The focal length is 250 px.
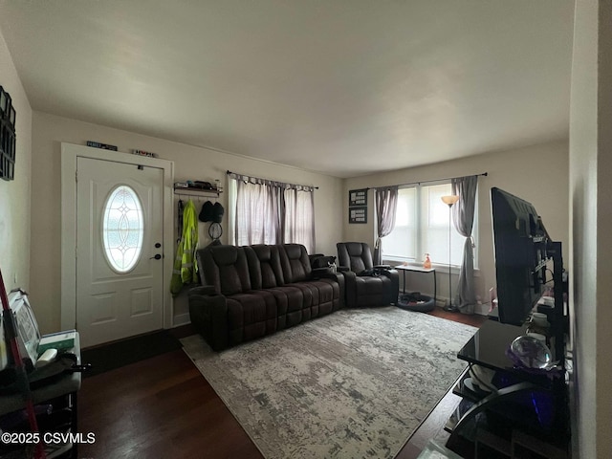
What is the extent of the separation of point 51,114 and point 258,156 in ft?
7.70

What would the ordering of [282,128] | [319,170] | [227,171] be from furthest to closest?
[319,170] > [227,171] > [282,128]

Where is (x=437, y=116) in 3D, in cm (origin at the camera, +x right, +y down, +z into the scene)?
(132, -114, 249)

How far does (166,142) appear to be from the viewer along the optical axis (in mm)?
3270

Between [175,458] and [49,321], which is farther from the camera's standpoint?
[49,321]

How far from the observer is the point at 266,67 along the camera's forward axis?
177 centimetres

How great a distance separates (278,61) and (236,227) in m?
2.55

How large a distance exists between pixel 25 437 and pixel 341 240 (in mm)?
5146

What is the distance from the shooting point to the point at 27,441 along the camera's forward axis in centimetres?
116

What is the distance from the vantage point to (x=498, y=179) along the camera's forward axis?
11.8 ft

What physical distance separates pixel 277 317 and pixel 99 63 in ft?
9.20

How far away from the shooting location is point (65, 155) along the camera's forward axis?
258 centimetres

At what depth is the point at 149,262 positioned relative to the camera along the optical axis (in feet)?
10.2

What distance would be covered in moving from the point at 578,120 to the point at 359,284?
3.16 meters

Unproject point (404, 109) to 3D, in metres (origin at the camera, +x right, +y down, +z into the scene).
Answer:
(0.93, -1.14, 2.36)

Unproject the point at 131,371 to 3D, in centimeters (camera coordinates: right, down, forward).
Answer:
(-159, 129, 226)

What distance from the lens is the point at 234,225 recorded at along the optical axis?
3.81 metres

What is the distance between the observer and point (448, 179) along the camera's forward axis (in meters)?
4.12

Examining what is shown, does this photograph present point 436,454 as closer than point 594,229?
No

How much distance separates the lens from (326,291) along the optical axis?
3.58 metres

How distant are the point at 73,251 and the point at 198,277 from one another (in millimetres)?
1313

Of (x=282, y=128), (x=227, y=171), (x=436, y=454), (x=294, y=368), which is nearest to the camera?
(x=436, y=454)

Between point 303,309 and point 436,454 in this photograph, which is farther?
point 303,309
